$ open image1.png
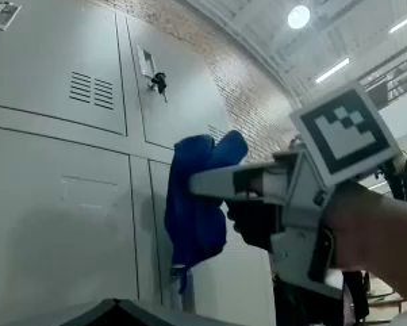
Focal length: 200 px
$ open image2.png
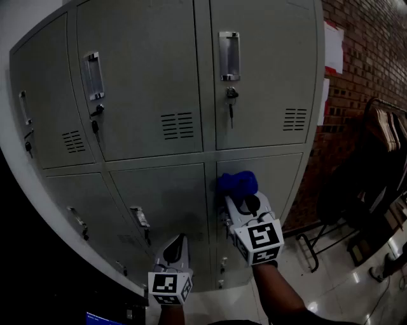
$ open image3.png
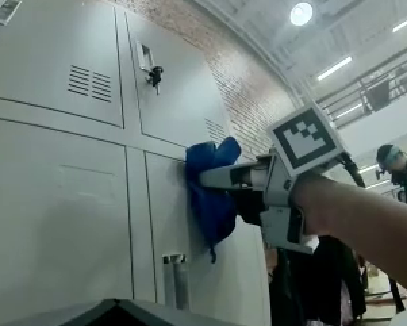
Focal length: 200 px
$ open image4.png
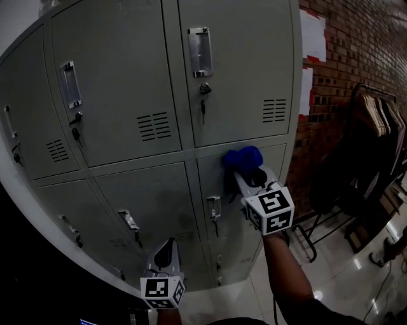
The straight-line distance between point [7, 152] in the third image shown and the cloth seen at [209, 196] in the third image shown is 27 cm.
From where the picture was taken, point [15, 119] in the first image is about 16 cm away.
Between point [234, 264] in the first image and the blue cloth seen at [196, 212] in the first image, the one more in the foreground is the blue cloth seen at [196, 212] in the first image.
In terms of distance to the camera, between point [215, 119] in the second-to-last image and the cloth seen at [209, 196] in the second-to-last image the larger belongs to point [215, 119] in the second-to-last image.
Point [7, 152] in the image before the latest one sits 14 cm from the camera.
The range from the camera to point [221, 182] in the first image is 21 cm.
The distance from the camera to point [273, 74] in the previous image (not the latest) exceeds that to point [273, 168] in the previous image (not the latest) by 488 cm.
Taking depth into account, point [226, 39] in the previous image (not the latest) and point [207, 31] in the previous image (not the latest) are 68 cm apart.
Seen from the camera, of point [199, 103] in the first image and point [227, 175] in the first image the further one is point [199, 103] in the first image.
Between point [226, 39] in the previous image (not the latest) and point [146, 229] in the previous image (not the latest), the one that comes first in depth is point [146, 229] in the previous image (not the latest).
